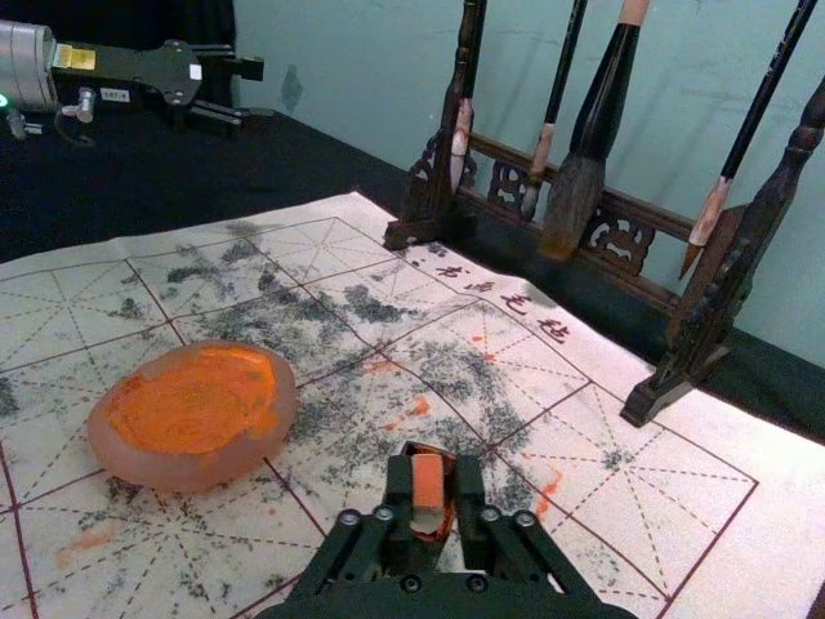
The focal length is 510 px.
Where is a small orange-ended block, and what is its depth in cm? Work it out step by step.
Pixel: (428, 464)
Edge pixels: (427, 533), (429, 454)
Size in the image = sqrt((429 - 427)^2 + (533 - 454)^2) = 79 px
Actual size ≈ 2.3 cm
Distance = focal length * actual size / size in the image = 510 * 2.3 / 79 = 14.8 cm
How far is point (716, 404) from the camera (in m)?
0.31
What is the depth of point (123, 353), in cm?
30.5
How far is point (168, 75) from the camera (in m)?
0.37
